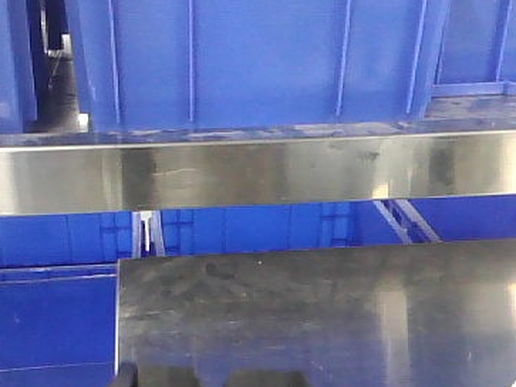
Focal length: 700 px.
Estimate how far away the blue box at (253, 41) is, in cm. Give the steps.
Actual span ≈ 31.9 cm
Edges: (73, 41), (439, 41)
Span in the image = 439 - 73 = 366 px
Distance from the camera = focal length * actual span / span in the image = 700 * 31.9 / 366 = 61.0 cm
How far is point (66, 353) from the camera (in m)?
1.173
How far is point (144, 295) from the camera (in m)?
0.564
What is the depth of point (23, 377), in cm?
115.9
